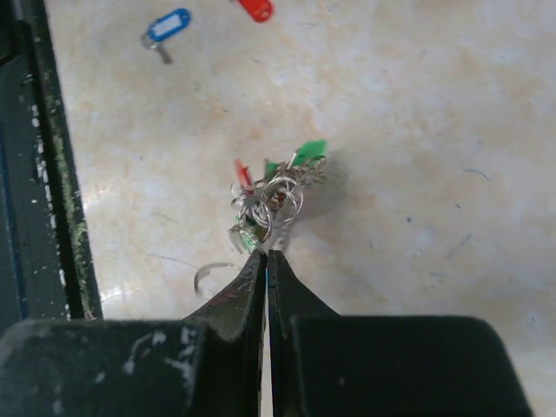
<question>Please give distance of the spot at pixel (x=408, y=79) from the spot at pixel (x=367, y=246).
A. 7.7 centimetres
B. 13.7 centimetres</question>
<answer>B.</answer>
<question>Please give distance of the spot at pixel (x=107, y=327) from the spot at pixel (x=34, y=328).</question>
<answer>0.8 centimetres</answer>
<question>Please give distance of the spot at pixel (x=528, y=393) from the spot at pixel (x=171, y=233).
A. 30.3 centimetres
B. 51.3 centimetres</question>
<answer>A.</answer>
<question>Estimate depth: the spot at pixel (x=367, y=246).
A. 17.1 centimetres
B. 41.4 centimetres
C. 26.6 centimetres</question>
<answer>C.</answer>
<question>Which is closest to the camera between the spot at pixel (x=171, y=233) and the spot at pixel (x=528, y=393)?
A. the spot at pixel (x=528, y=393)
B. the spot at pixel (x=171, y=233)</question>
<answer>A.</answer>
